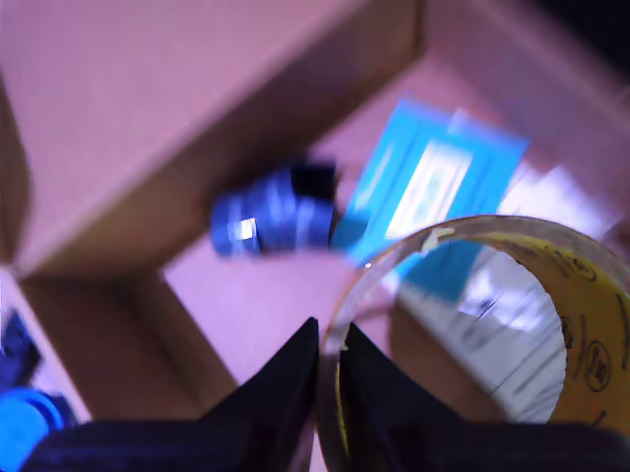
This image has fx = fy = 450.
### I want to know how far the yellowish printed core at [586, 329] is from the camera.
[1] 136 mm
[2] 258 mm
1

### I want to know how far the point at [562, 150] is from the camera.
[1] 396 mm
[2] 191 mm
2

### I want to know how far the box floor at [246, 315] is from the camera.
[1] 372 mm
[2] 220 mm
2

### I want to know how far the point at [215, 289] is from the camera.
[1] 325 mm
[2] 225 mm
2

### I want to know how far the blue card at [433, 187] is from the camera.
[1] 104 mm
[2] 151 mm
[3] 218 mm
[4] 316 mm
3

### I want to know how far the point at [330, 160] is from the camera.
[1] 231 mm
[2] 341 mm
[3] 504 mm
1

